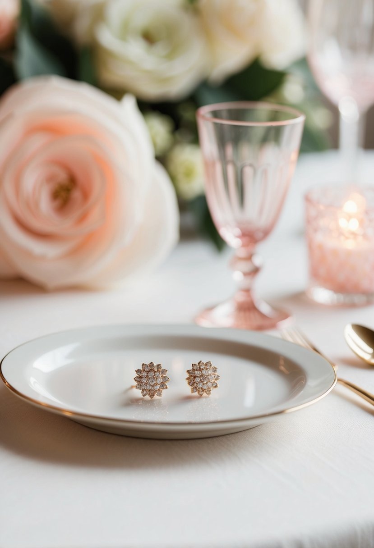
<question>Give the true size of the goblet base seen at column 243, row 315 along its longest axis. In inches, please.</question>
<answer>1.9 inches</answer>
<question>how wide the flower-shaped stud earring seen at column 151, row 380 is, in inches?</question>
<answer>0.6 inches</answer>
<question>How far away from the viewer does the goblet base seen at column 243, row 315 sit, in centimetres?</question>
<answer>58.9 centimetres</answer>
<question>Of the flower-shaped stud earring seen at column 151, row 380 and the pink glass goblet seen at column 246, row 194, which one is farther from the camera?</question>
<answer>The pink glass goblet</answer>
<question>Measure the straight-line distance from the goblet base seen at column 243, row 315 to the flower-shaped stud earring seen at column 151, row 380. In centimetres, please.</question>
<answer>13.2 centimetres</answer>
